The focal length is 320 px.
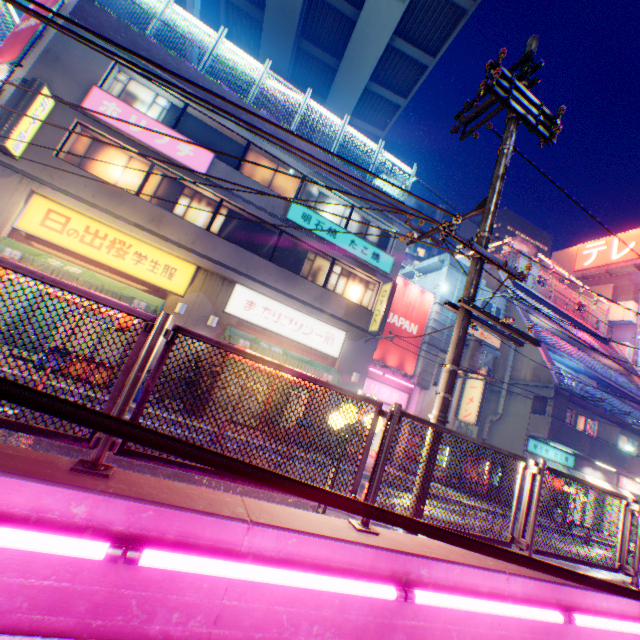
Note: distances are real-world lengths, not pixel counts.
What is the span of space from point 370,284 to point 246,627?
14.8 meters

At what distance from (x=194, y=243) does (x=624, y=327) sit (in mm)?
44735

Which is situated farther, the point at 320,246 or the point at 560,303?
the point at 560,303

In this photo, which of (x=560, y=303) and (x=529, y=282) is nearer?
(x=529, y=282)

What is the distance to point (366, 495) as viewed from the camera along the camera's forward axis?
3.50m

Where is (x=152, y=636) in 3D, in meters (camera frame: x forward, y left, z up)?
(2.21, 1.16, -2.18)

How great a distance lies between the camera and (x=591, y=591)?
3990 millimetres

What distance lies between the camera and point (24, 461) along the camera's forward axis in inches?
86.5

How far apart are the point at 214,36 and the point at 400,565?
1879 centimetres

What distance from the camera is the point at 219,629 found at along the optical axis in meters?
2.37

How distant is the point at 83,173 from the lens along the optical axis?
1138 centimetres

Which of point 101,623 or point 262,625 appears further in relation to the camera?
point 262,625

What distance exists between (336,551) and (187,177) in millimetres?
13686

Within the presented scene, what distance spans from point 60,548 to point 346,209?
52.8 feet

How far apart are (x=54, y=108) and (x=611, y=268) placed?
49724mm

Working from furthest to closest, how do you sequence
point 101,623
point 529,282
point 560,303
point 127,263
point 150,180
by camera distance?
point 560,303, point 529,282, point 150,180, point 127,263, point 101,623

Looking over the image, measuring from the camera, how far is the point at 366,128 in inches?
1071

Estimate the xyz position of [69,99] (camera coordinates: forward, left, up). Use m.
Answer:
(11.41, 8.93, 7.86)

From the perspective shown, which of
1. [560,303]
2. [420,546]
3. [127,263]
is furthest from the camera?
[560,303]

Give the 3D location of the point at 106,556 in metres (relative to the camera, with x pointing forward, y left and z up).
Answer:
(1.97, 1.32, -1.46)

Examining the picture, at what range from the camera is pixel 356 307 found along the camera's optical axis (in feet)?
49.8

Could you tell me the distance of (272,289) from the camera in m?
13.7

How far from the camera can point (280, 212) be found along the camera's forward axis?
1411cm
